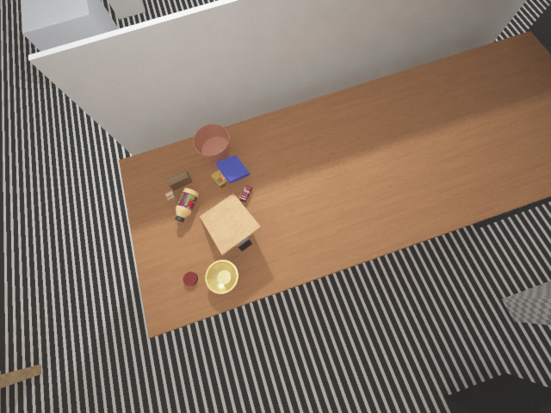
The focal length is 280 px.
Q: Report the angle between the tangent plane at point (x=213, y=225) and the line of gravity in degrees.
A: Approximately 62°.
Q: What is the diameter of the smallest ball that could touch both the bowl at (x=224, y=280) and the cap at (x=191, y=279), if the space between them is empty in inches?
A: Approximately 1.5 in.
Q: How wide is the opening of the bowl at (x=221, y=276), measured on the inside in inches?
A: Approximately 3.7 in.
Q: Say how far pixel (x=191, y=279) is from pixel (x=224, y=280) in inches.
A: Approximately 4.2 in.
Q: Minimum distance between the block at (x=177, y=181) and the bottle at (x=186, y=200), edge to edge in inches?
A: Approximately 1.1 in.
